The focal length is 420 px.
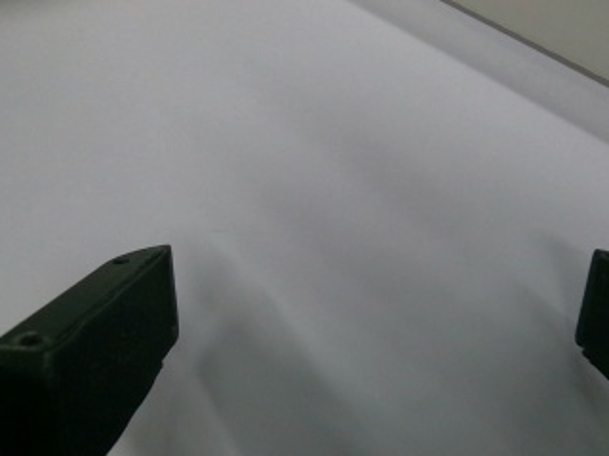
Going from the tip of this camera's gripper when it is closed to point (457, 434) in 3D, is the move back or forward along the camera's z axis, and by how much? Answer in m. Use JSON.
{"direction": "back", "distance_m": 0.020}

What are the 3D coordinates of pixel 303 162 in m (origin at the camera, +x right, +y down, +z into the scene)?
(0.000, -0.020, 0.125)

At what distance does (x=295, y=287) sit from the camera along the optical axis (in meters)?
0.110

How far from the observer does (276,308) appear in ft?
0.356

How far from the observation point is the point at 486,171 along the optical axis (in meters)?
0.117

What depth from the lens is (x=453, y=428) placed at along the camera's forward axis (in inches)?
3.64

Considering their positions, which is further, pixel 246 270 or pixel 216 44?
pixel 216 44

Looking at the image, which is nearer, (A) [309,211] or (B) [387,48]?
(A) [309,211]

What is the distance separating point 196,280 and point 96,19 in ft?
0.376

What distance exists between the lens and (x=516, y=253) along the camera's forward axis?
0.349 feet

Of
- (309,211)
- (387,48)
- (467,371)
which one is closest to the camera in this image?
(467,371)

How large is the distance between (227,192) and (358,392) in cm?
6.6

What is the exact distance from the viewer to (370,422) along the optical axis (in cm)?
9.5

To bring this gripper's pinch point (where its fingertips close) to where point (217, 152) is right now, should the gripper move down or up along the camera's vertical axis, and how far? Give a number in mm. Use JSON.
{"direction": "up", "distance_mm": 30}

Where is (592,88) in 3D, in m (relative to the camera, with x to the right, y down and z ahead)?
(0.091, -0.044, 0.124)

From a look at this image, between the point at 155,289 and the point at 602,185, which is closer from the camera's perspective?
the point at 155,289

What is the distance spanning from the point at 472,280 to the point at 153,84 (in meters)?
0.120

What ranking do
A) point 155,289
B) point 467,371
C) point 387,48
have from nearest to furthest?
1. point 155,289
2. point 467,371
3. point 387,48

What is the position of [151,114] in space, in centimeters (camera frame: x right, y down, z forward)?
(-5.0, -3.7, 13.9)

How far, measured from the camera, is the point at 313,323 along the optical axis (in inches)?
4.17

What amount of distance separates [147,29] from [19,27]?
0.165 feet

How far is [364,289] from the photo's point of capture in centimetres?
10.8

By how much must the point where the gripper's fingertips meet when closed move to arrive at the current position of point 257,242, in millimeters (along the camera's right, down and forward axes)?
(-30, -2, 5)

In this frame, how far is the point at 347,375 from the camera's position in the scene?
10.0 centimetres

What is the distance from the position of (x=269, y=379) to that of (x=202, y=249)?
0.131ft

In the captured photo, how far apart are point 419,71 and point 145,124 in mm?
91

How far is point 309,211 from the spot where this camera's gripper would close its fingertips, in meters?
0.020
